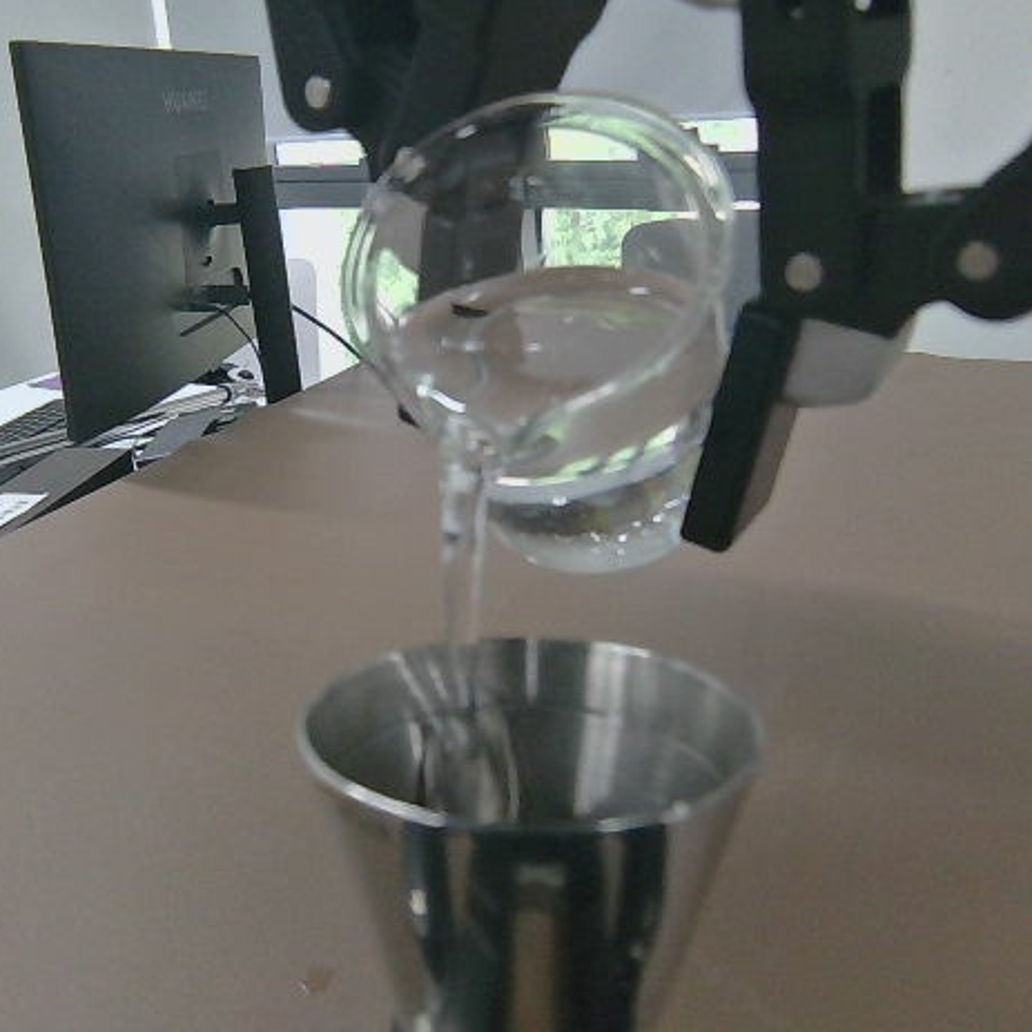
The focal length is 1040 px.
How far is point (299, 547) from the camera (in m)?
0.726
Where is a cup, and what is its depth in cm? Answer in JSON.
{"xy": [547, 919], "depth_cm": 18.4}
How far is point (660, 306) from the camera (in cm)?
13.0
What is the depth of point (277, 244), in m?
1.075
